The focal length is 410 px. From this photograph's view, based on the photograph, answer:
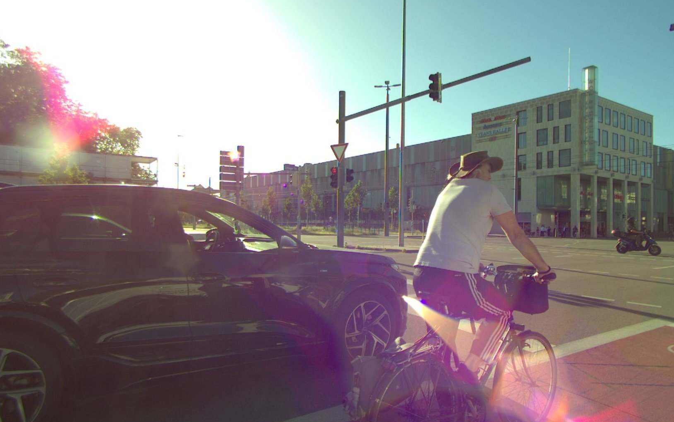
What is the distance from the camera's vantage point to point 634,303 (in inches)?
286

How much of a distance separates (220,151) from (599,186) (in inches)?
2699

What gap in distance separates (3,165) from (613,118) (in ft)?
276

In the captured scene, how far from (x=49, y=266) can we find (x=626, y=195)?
86.0m

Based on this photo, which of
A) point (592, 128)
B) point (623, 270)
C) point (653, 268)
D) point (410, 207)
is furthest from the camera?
point (592, 128)

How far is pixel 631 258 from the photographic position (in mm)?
16089

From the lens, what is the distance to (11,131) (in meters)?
44.3

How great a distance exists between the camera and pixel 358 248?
427 centimetres

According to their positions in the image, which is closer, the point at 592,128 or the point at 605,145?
the point at 592,128

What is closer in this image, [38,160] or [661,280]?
[661,280]

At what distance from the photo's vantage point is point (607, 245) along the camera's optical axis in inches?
829

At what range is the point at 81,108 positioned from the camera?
49740mm

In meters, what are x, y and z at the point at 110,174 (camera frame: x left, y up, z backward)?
(24.77, 3.79, -43.63)

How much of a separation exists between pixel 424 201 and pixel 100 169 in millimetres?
48923

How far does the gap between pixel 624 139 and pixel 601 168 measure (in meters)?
9.83

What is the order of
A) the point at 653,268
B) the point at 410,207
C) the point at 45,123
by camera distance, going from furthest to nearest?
the point at 45,123
the point at 653,268
the point at 410,207

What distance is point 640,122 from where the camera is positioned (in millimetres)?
74950

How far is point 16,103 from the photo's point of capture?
4422 cm

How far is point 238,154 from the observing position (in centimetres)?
3300

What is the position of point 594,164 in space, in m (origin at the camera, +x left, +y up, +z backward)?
(-39.68, 6.92, -64.98)

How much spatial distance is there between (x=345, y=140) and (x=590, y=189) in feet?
202

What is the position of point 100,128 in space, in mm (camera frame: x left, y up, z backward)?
(37816, 12586, -63790)
